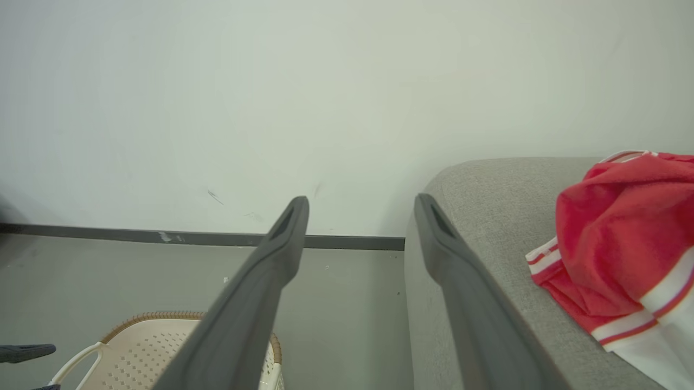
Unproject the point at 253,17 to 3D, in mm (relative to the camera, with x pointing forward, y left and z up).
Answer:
(389, 140, 292)

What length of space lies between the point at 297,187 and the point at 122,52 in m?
0.375

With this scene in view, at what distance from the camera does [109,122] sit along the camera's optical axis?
0.516m

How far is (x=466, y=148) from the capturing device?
494 mm

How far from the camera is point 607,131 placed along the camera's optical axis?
0.447 m

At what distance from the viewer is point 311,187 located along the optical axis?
581 millimetres

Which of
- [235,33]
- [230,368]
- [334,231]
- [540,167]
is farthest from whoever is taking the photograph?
[334,231]

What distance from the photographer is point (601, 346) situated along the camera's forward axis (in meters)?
0.166

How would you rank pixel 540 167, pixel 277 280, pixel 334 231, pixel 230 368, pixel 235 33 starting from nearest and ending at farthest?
1. pixel 230 368
2. pixel 277 280
3. pixel 540 167
4. pixel 235 33
5. pixel 334 231

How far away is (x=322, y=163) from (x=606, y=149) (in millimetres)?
524

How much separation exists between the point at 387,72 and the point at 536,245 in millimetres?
332

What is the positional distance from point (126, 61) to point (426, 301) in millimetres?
603

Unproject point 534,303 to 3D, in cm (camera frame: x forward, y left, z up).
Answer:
(20.2, -14.4, -6.9)

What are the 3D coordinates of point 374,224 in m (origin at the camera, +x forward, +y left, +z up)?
(0.636, -0.065, -0.024)

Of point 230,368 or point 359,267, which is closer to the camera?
point 230,368

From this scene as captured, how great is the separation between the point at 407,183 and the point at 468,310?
50.5 cm

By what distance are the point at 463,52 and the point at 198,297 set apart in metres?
0.714

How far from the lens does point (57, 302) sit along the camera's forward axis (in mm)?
604

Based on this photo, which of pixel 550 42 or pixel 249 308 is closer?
pixel 249 308

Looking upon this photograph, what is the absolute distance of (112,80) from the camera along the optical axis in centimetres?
46.2

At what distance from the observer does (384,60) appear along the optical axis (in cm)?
41.3

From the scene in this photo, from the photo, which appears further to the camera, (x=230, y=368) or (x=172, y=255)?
(x=172, y=255)

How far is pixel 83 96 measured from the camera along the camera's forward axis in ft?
1.587
